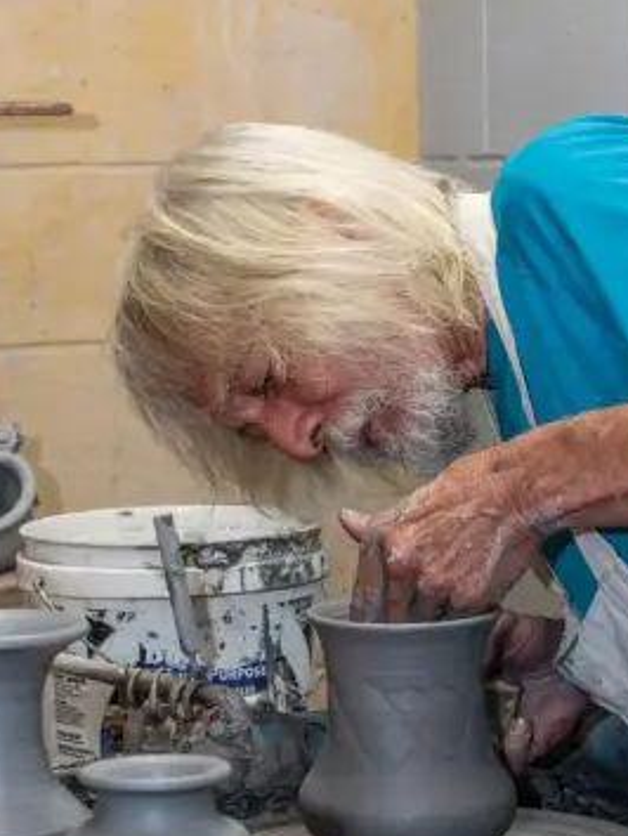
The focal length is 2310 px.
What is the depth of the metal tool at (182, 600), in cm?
277.5
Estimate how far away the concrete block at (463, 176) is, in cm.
418.0
